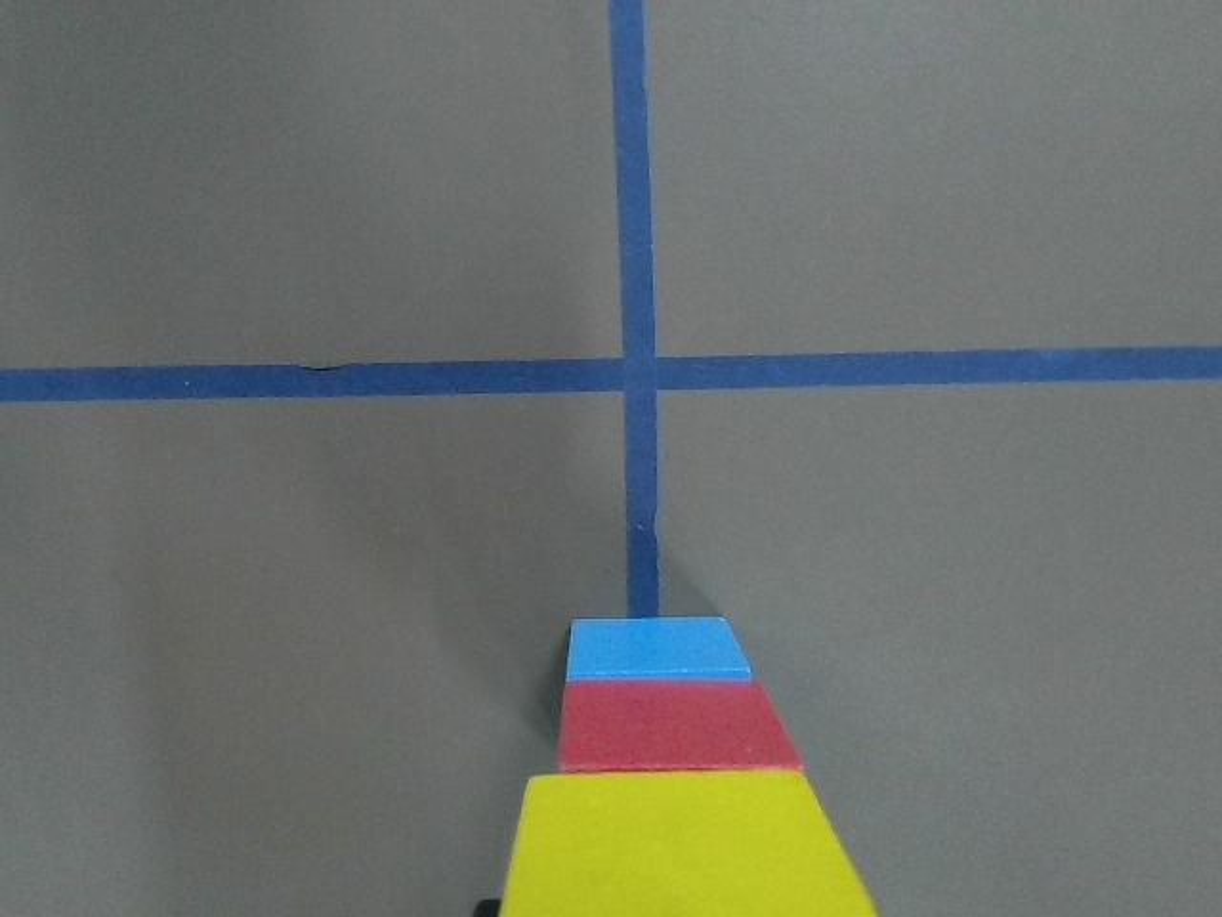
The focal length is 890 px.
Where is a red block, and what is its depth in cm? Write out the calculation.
Pixel: (621, 725)
Edge pixels: (562, 725), (781, 725)
Span in the image = 781 - 562 = 219 px
Real span: about 5.1 cm
Depth = focal length * real span / span in the image = 890 * 5.1 / 219 = 20.7 cm
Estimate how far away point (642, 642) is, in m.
0.257
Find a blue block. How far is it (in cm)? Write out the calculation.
Pixel: (608, 648)
Edge pixels: (569, 648), (739, 648)
Span in the image = 739 - 569 = 170 px
Real span: about 4.8 cm
Depth = focal length * real span / span in the image = 890 * 4.8 / 170 = 25.1 cm
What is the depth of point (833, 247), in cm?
26.9
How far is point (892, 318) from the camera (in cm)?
27.1
